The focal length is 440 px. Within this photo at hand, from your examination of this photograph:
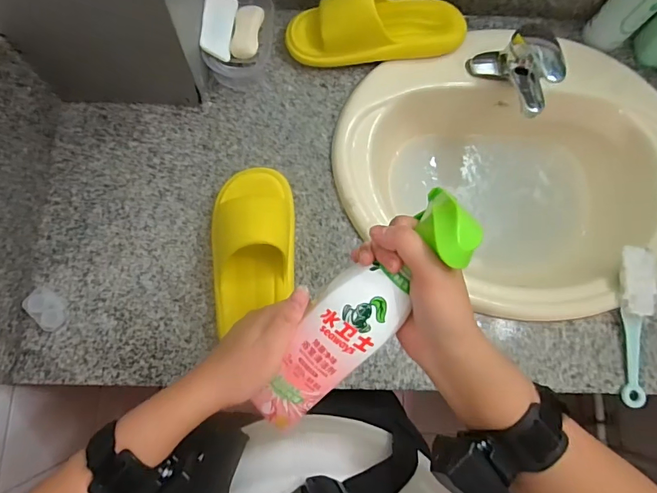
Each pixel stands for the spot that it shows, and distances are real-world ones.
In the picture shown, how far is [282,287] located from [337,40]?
36.8 centimetres

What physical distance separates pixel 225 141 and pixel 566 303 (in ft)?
1.742

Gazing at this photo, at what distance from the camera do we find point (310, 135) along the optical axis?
0.657 metres

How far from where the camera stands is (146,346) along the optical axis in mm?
566

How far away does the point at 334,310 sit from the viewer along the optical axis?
0.336 meters

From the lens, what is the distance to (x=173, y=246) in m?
0.600

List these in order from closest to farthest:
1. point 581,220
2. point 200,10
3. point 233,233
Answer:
1. point 233,233
2. point 200,10
3. point 581,220

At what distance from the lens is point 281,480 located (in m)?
0.361

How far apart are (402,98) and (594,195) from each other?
340 mm

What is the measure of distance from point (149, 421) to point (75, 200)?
0.414 meters

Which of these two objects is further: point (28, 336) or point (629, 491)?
point (28, 336)

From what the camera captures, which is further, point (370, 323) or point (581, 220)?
point (581, 220)

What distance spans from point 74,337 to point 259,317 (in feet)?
1.127

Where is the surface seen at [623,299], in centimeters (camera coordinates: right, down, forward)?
(38.6, 6.8, 61.6)

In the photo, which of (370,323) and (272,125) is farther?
(272,125)

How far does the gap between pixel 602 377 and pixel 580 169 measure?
1.058 feet

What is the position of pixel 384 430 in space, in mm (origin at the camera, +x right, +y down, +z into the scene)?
(56, 188, 464)

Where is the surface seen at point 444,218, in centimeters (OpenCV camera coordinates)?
(8.0, -2.0, 31.2)

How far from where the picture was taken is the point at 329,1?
0.618m

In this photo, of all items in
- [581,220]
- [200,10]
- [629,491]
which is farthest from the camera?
[581,220]

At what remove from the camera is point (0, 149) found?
0.500 meters

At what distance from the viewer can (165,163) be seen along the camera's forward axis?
2.058 feet

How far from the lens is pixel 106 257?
0.588 metres
